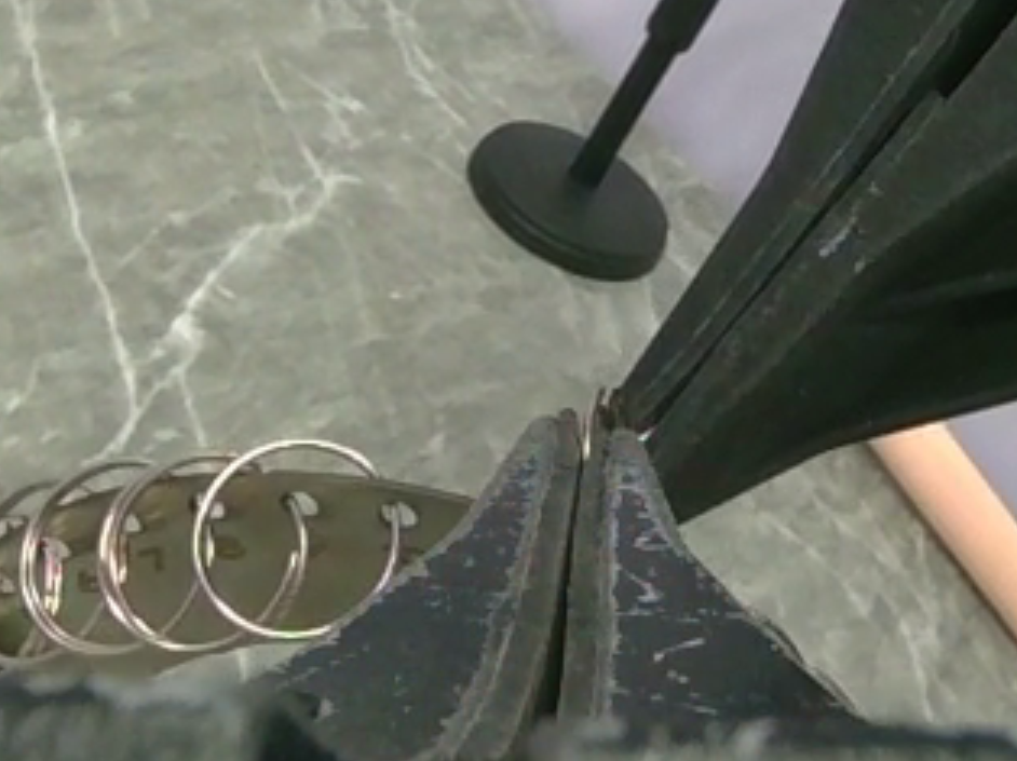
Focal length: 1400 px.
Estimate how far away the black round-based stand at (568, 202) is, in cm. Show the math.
Physical size ≈ 10.7 cm
Endpoints: (475, 149), (660, 255)
Apparent size = √((660 − 475)² + (255 − 149)²) = 213 px
Distance from the camera = focal length × physical size ÷ apparent size = 1400 × 10.7 ÷ 213 = 70.3 cm
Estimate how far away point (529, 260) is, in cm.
67.4
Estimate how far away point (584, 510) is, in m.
0.114
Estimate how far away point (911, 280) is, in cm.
16.3
